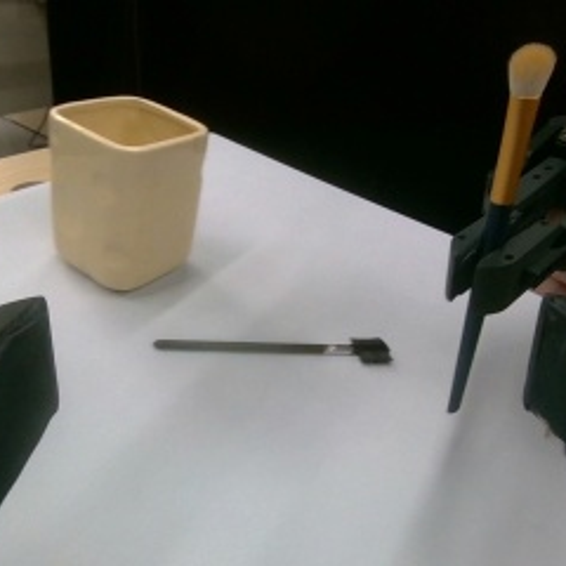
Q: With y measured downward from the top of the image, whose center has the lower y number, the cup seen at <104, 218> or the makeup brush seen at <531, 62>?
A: The makeup brush
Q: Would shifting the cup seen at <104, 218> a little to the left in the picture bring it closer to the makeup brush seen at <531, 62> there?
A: No
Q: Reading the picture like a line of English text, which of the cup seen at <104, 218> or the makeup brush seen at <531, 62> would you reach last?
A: The makeup brush
